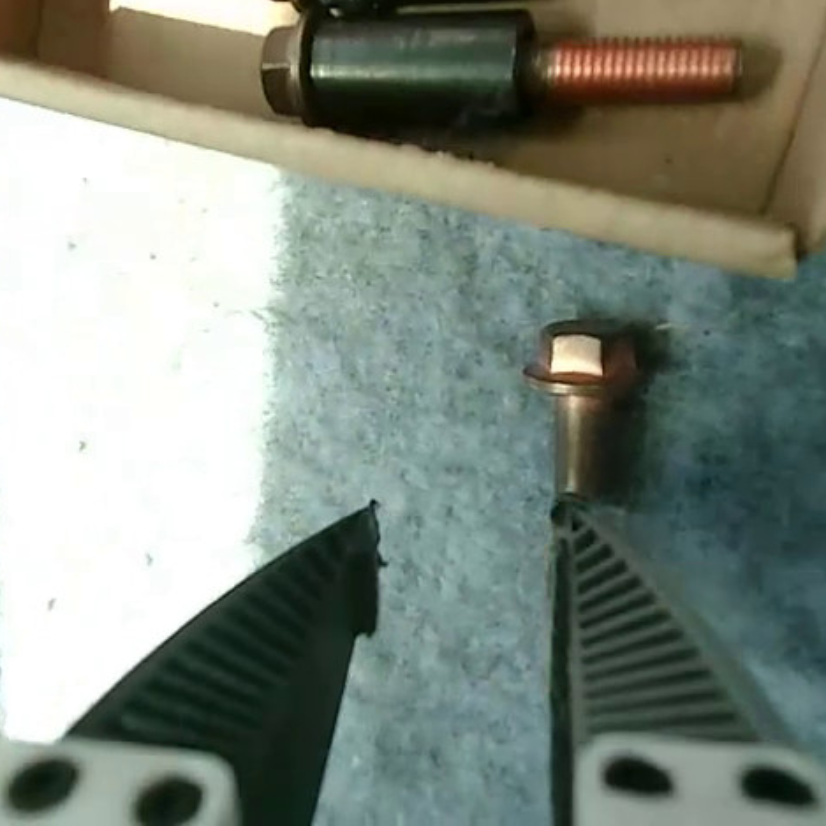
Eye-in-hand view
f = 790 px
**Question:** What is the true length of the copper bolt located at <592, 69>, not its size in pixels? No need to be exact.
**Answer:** 3 cm

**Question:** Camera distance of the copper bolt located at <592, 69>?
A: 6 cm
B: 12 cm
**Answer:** B: 12 cm

